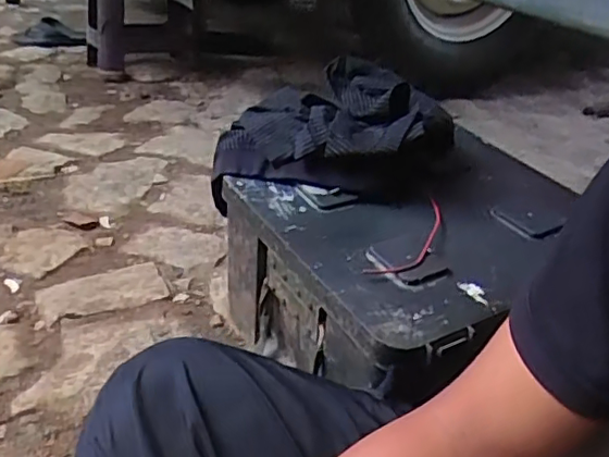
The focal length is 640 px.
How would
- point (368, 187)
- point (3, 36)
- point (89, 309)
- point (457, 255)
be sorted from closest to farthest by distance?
1. point (457, 255)
2. point (368, 187)
3. point (89, 309)
4. point (3, 36)

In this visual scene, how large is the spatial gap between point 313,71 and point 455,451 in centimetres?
128.2

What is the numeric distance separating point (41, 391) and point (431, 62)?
44.97 inches

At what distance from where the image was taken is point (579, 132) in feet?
5.117

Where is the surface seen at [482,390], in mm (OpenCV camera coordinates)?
(105, 95, 375)

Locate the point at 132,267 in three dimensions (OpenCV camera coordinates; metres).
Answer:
(-0.264, 0.059, 0.977)

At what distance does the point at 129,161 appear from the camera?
4.200 feet

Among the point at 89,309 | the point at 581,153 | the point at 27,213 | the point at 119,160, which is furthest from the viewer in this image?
the point at 581,153

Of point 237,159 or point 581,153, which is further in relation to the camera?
point 581,153

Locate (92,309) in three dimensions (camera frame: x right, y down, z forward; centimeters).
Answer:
(-29.5, 11.3, 88.9)

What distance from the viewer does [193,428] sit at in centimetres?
41.5

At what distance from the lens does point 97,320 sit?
875 mm

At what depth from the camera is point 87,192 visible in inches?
46.48

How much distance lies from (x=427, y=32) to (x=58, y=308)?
1.080m

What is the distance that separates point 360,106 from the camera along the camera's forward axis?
78.0 centimetres

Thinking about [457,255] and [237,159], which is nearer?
[457,255]

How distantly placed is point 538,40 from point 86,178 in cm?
121.0

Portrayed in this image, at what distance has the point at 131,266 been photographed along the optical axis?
98.3 cm

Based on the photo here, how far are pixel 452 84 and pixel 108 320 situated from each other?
3.537 feet

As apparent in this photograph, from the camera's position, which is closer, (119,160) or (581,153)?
(119,160)

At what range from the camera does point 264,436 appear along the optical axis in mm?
430

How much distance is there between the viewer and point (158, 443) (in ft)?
1.352

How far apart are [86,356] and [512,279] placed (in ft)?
1.749
